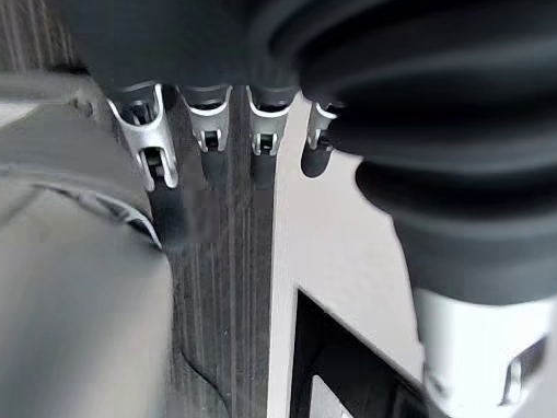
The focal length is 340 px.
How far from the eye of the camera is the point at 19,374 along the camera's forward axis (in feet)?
0.33

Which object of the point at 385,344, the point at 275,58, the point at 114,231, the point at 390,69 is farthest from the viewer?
the point at 385,344

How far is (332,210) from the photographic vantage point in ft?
1.91

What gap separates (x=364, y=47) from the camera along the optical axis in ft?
0.19

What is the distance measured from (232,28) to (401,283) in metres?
0.43

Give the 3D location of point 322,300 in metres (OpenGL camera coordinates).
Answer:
(0.085, -0.181, -0.658)

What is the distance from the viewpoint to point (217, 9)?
0.229 feet

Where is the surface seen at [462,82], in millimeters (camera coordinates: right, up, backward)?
(25, 17, -49)

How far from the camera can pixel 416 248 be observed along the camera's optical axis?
62 millimetres

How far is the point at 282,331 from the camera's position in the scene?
85.4 cm

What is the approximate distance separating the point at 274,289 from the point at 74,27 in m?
0.81

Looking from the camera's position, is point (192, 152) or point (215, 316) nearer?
point (192, 152)

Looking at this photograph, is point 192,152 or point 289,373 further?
point 289,373

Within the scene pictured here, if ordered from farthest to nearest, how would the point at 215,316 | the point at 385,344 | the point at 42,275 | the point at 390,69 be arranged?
the point at 215,316 > the point at 385,344 > the point at 42,275 > the point at 390,69

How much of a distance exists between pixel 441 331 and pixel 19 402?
0.12 metres

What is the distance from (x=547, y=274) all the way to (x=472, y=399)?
30mm

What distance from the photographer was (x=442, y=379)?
0.218ft

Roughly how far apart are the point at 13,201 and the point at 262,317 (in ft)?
2.43

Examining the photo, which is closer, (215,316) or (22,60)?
(22,60)

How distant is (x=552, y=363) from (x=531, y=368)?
30.1cm

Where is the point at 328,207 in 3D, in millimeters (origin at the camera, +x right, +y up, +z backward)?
(85, 2, -588)

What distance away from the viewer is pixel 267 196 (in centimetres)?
73.2

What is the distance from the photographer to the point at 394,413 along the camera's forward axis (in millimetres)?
471
